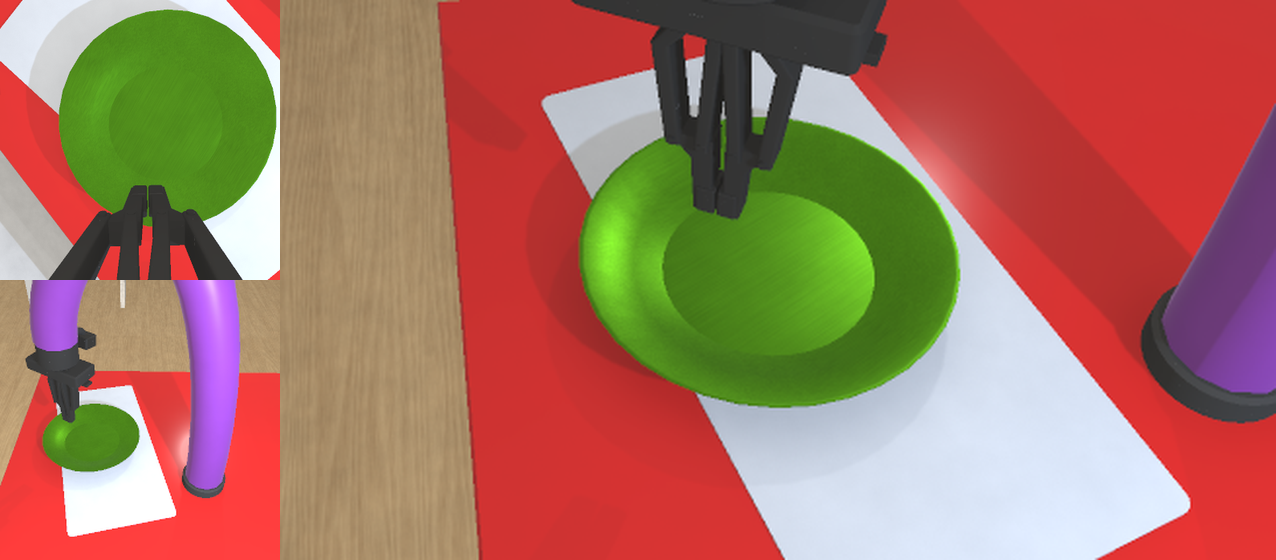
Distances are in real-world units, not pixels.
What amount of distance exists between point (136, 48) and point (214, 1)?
9.6 centimetres

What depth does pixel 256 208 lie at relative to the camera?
0.823ft

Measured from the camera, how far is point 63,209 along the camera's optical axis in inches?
10.44

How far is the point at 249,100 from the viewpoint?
0.716ft

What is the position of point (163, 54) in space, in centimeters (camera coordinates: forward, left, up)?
(22.4, -2.6, 9.0)

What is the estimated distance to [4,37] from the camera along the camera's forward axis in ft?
0.782

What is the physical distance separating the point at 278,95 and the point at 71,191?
0.266m

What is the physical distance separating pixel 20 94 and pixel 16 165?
8.5cm

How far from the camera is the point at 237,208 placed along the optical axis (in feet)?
0.827

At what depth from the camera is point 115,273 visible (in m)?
0.274

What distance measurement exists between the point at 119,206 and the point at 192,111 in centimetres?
13.4

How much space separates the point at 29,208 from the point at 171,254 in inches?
23.45

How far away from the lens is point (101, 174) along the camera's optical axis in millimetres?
239

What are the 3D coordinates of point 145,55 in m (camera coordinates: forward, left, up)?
(0.224, -0.006, 0.088)

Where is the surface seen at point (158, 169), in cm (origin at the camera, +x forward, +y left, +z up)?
(24.6, -2.2, -3.5)

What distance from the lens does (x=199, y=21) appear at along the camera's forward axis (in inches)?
8.00

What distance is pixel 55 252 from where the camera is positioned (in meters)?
0.690
